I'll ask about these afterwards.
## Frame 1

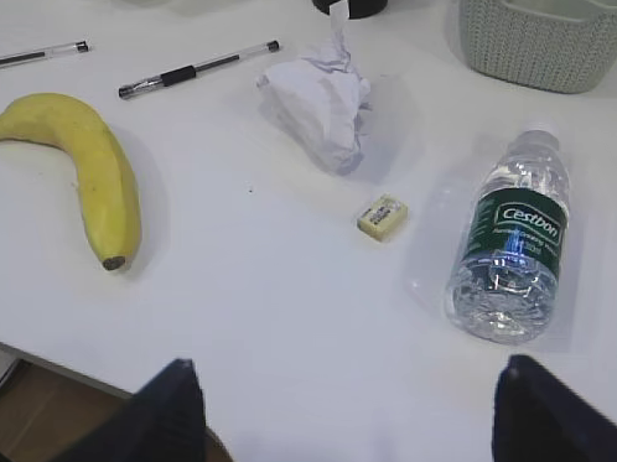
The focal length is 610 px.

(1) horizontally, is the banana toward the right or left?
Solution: left
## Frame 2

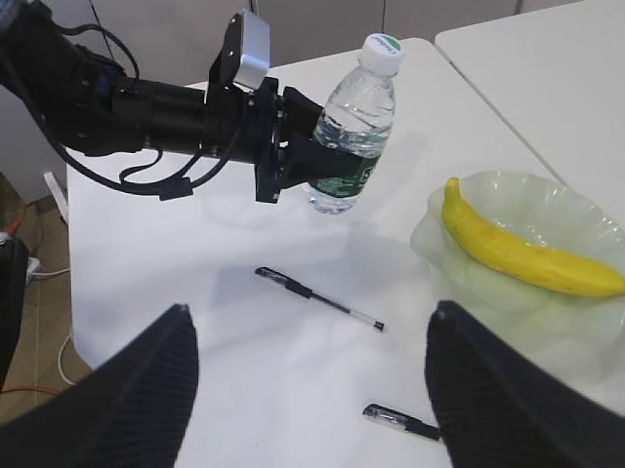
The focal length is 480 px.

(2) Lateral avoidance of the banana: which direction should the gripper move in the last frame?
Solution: left
